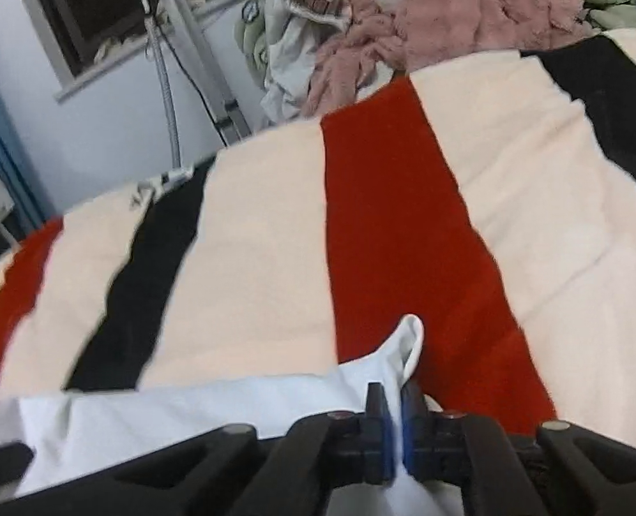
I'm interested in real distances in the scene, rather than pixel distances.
What's the distance between the point at [455, 305] and the point at [103, 85]? Roughly is fine. Don't use digits.
One hundred sixty-three centimetres

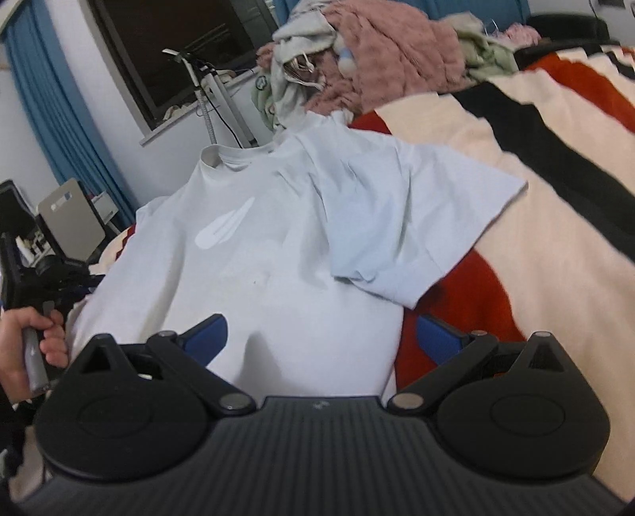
What's the distance between the point at [218, 16] and the point at [78, 165]? Roughly is fine. Don't use digits.
One hundred twenty centimetres

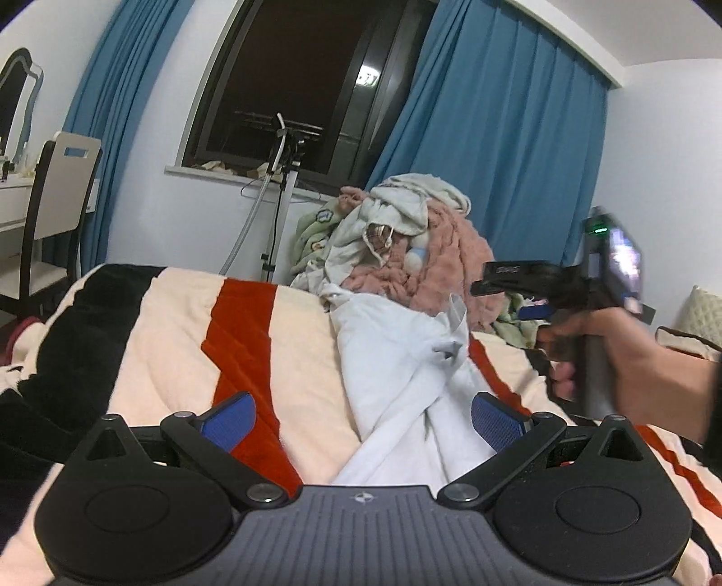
What's the distance between the point at [364, 265] and the point at [565, 347]? Roughly is fine. Don't use digits.
One hundred centimetres

